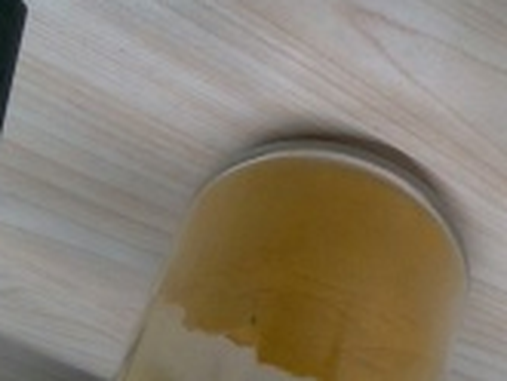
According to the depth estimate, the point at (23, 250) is twenty centimetres from the camera.
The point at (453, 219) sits fourteen centimetres from the camera.
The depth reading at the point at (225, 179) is fourteen centimetres.
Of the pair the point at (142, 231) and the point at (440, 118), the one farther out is the point at (142, 231).
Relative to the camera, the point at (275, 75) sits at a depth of thirteen centimetres.
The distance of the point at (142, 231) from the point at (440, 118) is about nine centimetres.
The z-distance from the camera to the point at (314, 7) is twelve centimetres.
